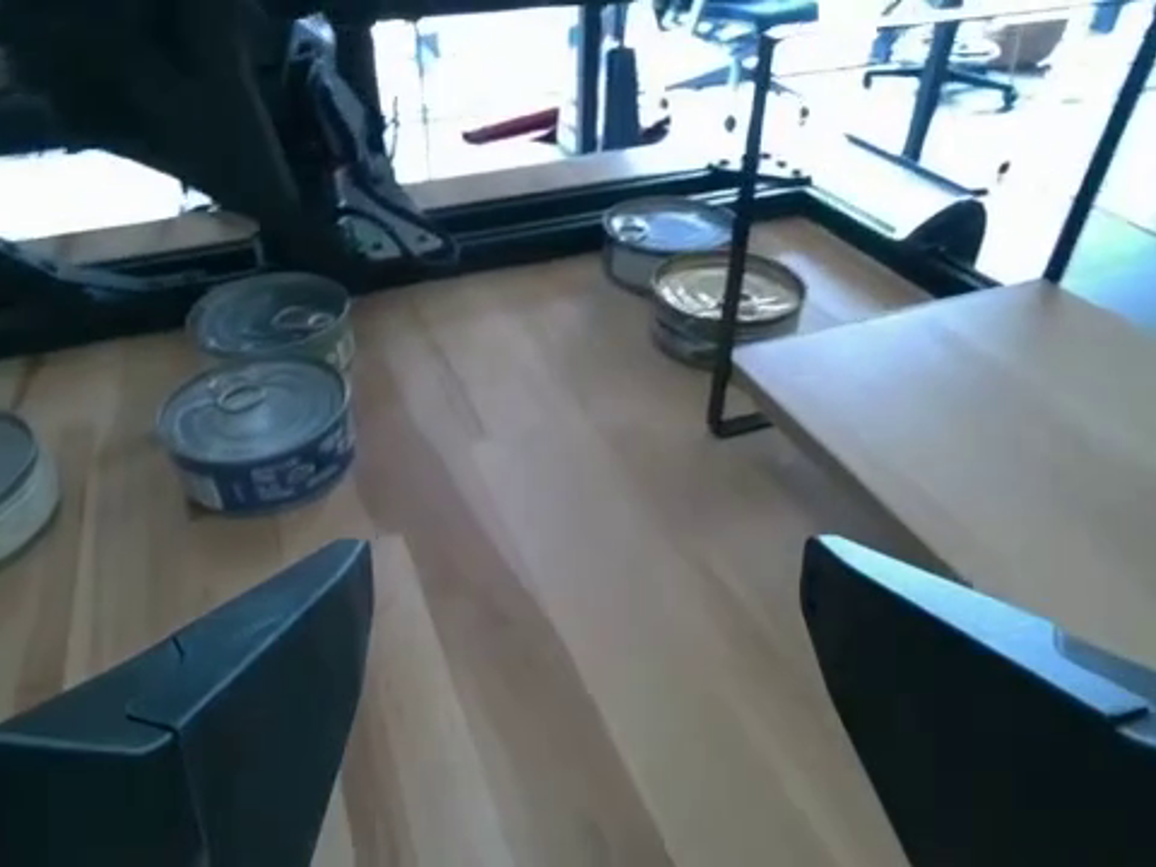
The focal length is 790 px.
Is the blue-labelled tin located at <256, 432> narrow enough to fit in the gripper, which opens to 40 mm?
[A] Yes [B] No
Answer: B
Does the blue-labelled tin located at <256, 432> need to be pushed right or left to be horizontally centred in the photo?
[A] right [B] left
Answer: A
